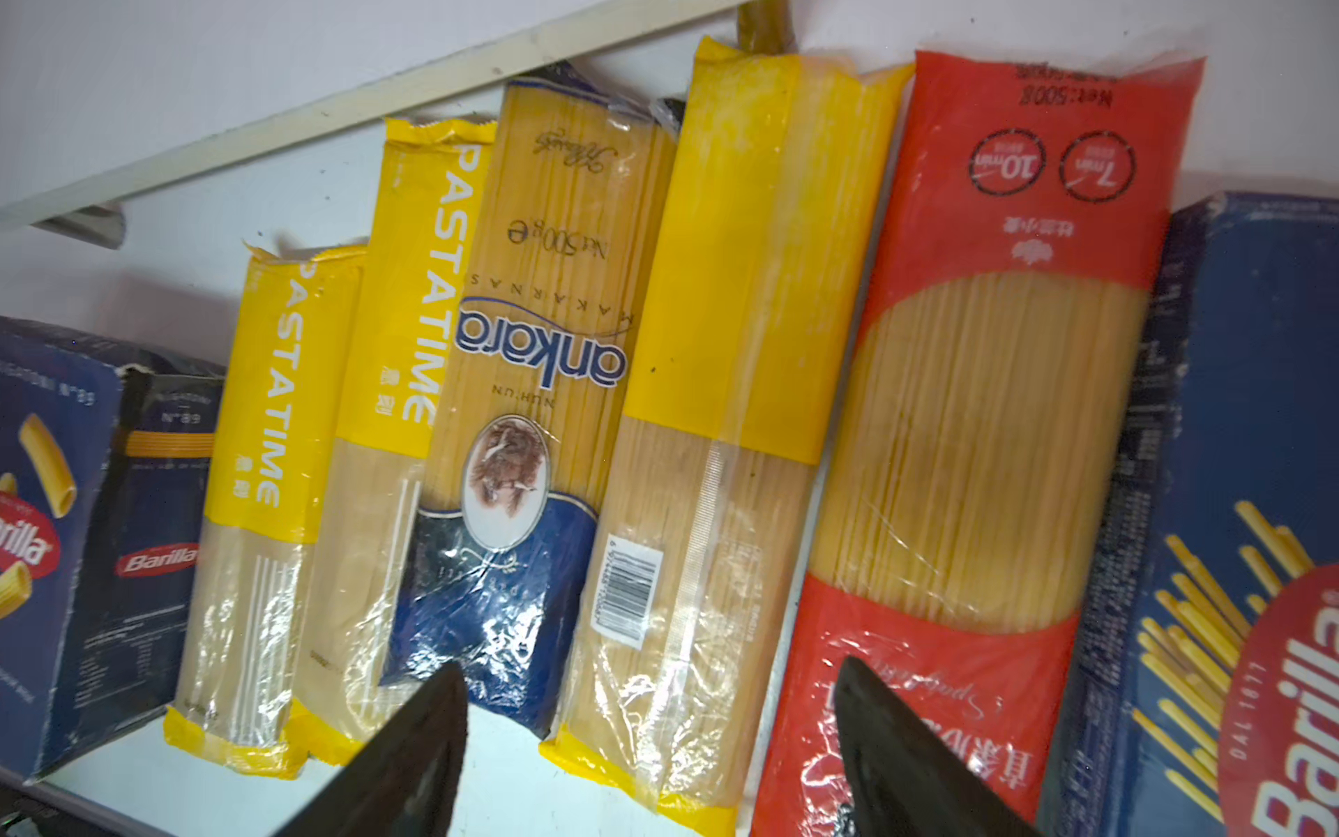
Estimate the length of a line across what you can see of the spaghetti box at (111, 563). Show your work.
Real span ≈ 19.8 cm
Opposite edges: (111, 340), (111, 736)
Span in the image = 736 - 340 = 396 px
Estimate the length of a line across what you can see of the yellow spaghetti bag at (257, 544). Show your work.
Real span ≈ 26.0 cm
Opposite edges: (232, 768), (291, 260)
Span in the image = sqrt((291 - 232)^2 + (768 - 260)^2) = 511 px
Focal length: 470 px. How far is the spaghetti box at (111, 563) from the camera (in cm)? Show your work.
Distance = focal length * real span / span in the image = 470 * 19.8 / 396 = 23.5 cm
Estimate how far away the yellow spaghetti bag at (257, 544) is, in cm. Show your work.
Distance = focal length * real span / span in the image = 470 * 26.0 / 511 = 23.9 cm
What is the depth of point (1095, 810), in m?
0.143
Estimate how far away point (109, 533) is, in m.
0.236
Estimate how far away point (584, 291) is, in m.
0.204
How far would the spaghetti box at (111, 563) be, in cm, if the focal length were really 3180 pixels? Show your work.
Distance = focal length * real span / span in the image = 3180 * 19.8 / 396 = 159.0 cm
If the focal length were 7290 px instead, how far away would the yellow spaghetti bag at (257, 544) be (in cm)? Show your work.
Distance = focal length * real span / span in the image = 7290 * 26.0 / 511 = 370.9 cm
